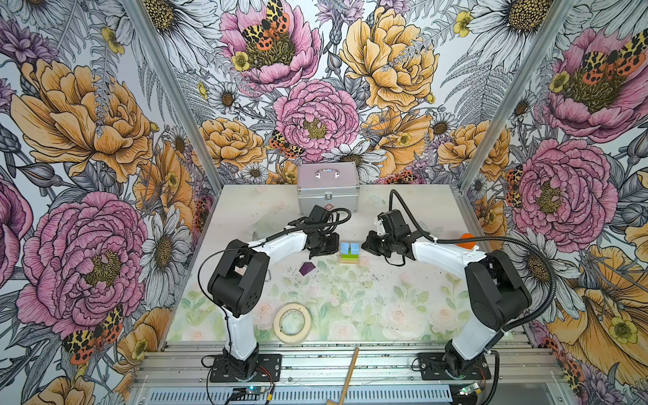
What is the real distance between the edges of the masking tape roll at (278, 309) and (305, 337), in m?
0.120
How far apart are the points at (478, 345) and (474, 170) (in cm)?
83.1
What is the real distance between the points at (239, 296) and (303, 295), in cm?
43.2
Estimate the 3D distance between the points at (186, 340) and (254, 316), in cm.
21.3
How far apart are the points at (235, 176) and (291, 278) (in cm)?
58.7
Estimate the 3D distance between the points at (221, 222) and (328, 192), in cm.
48.0
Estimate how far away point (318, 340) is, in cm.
80.6
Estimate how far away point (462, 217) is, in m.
1.125
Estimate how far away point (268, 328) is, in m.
0.825
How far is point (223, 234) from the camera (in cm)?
104.7
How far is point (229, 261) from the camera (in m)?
0.517
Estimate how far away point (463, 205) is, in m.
1.197
